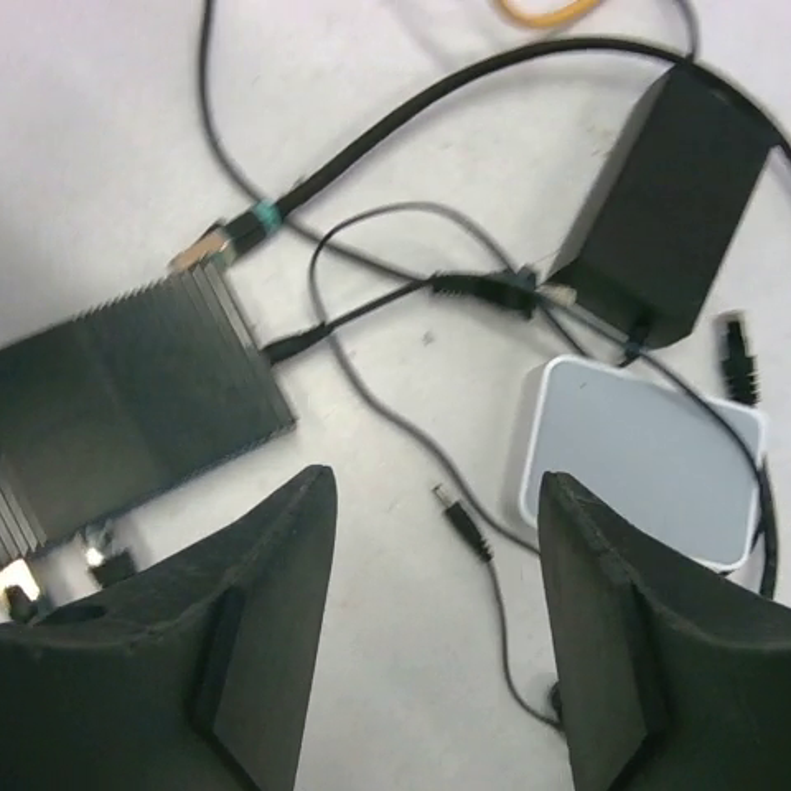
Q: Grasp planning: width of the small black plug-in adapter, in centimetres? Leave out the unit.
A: 6.0
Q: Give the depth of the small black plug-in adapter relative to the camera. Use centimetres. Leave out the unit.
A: 28.7
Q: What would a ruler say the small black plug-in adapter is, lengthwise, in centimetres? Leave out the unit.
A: 11.0
